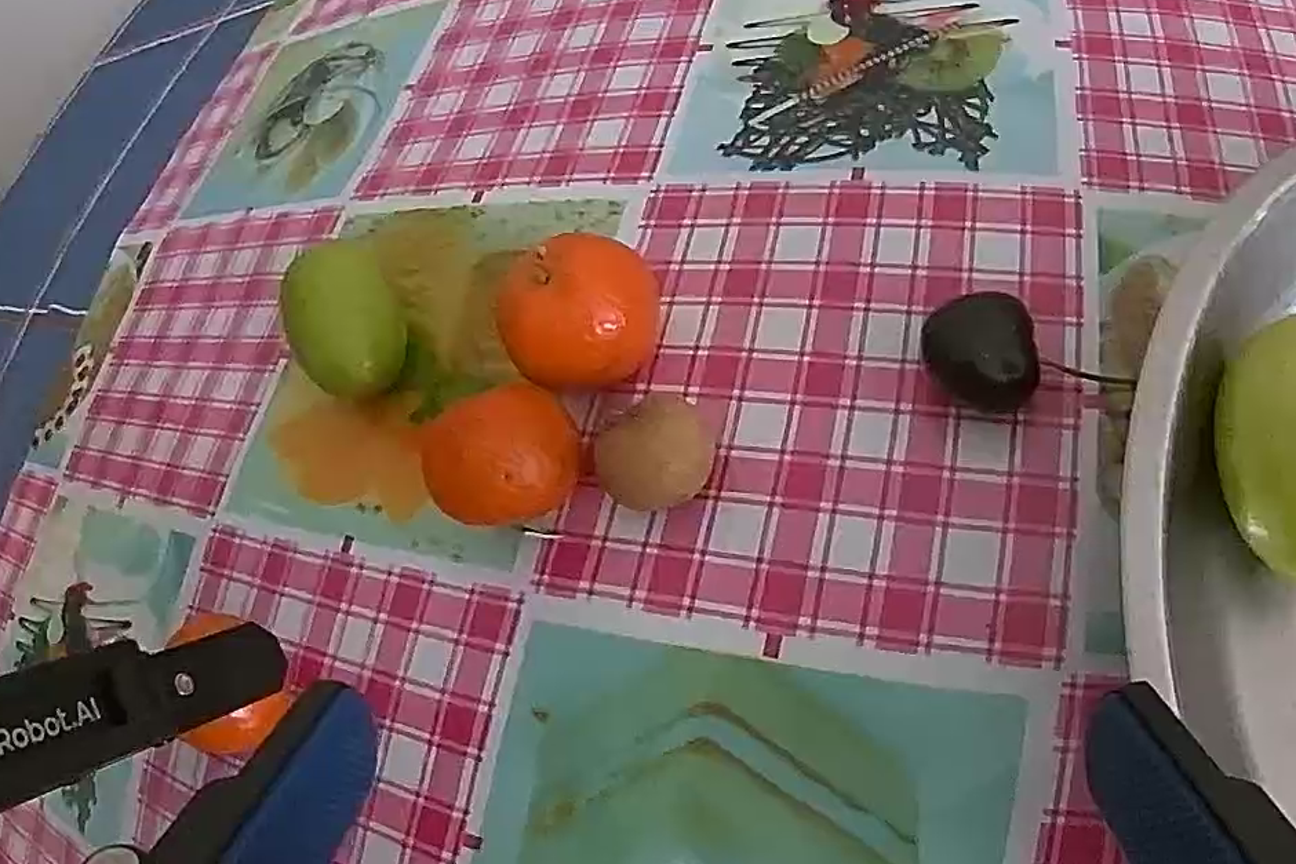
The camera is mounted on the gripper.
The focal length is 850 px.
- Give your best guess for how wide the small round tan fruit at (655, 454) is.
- Approx. 2.7 cm
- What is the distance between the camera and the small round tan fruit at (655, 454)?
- Approx. 17.9 cm
